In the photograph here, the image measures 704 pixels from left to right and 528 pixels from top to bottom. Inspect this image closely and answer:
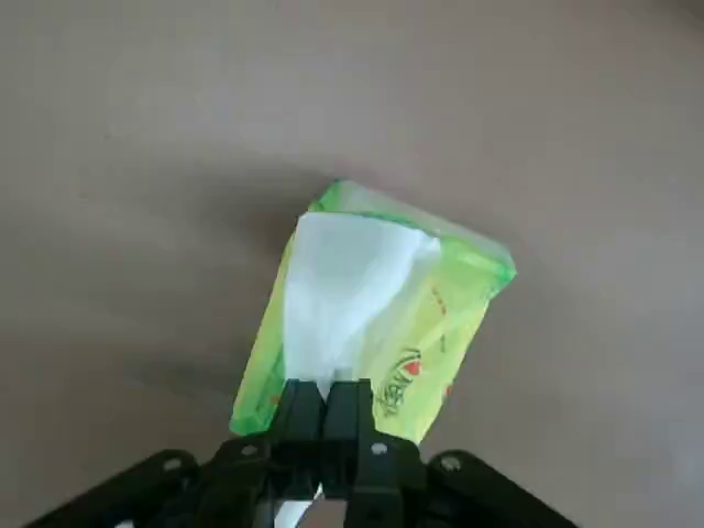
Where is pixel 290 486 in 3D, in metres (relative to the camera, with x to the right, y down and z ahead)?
(-0.017, 0.058, 0.113)

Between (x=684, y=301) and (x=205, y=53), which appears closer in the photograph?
(x=205, y=53)

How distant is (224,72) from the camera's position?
21.4cm

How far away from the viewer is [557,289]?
25.7cm

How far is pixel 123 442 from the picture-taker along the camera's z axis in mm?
254

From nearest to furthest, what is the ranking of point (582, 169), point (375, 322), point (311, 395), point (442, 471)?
point (442, 471)
point (311, 395)
point (375, 322)
point (582, 169)

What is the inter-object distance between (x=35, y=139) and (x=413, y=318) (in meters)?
0.208

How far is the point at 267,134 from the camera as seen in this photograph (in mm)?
223

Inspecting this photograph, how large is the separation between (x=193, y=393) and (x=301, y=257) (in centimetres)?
13.7

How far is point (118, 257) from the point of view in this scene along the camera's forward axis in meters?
0.230

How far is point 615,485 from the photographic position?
29.4cm

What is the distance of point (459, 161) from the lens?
23.4 centimetres

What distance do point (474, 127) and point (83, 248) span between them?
222mm

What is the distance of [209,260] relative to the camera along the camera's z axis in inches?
9.23

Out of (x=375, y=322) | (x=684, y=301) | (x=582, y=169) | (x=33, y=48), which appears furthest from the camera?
(x=684, y=301)

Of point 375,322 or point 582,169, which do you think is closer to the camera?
point 375,322

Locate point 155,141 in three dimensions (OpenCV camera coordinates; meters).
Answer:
(-0.103, -0.066, 0.219)

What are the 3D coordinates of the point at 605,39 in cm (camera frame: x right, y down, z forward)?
(13.4, -12.3, 22.6)

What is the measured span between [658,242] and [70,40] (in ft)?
1.114

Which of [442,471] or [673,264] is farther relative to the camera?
[673,264]

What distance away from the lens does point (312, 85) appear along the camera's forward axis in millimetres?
219

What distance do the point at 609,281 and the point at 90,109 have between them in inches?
12.04

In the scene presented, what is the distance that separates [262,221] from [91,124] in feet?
0.320
